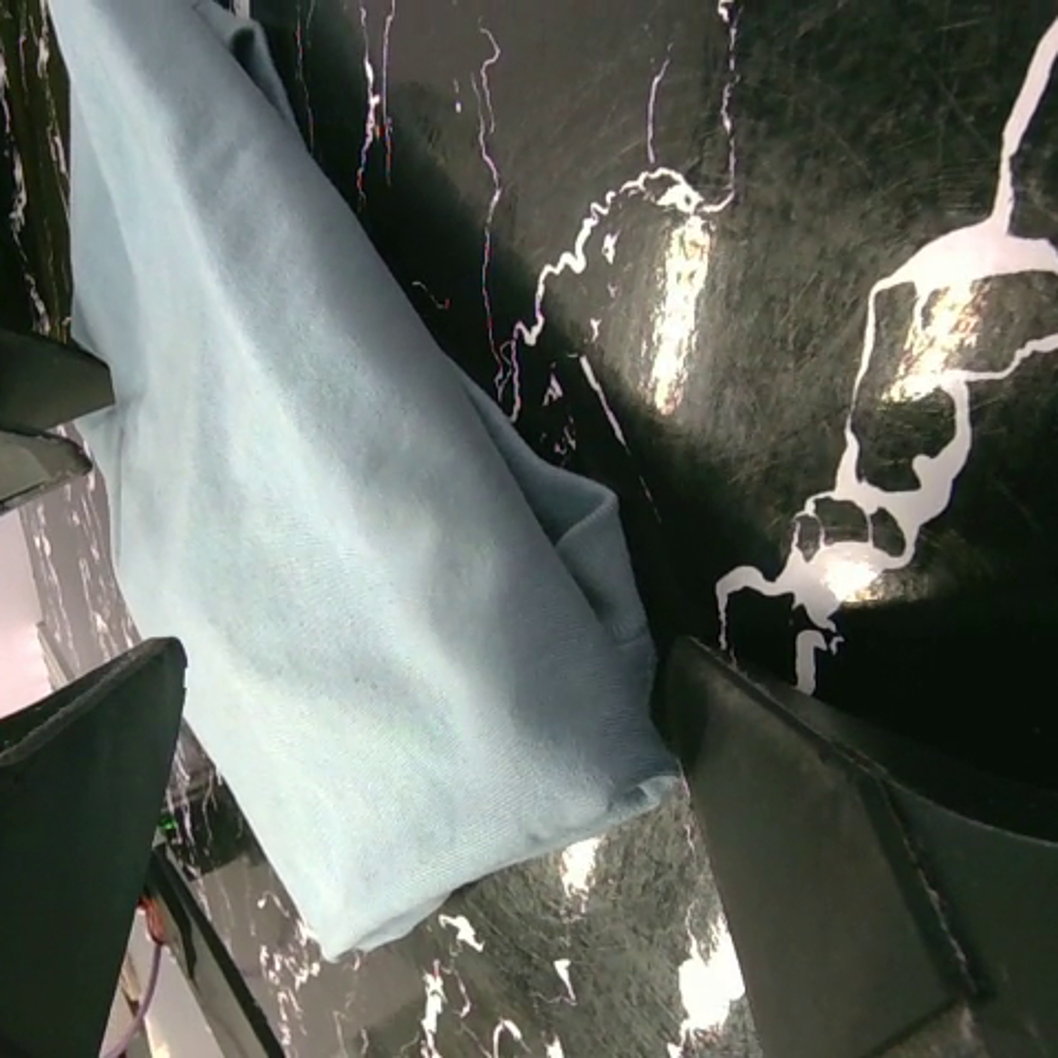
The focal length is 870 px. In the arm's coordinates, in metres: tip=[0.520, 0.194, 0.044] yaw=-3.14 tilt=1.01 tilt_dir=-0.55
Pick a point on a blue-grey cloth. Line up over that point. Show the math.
Blue-grey cloth: pixel (400, 600)
Spot straight below the gripper: (460, 637)
Offset right in the image ≈ -0.018 m
Offset up in the image ≈ 0.000 m
Image right, in the arm's axes = (cos(yaw), sin(yaw)) = (cos(-3.14), sin(-3.14)) = (-1.000, -0.002)
Image up, in the arm's axes = (-sin(yaw), cos(yaw)) = (0.002, -1.000)
Move = offset right × image right + offset up × image up = -0.018 × (-1.000, -0.002) + 0.000 × (0.002, -1.000) = (0.018, 0.000) m
Goal = tip + move = (0.520, 0.194) + (0.018, 0.000) = (0.538, 0.194) m
Length of the move = √(0.018² + 0.000²) = 0.018 m
Lined up to begin with (within 0.02 m)? 0.018 < 0.02, so yes
